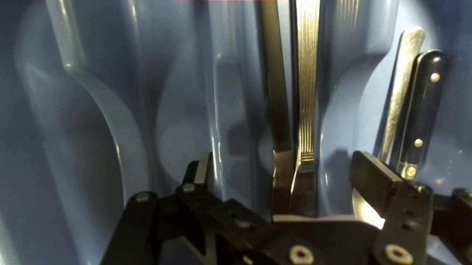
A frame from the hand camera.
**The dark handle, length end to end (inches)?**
2.8 inches

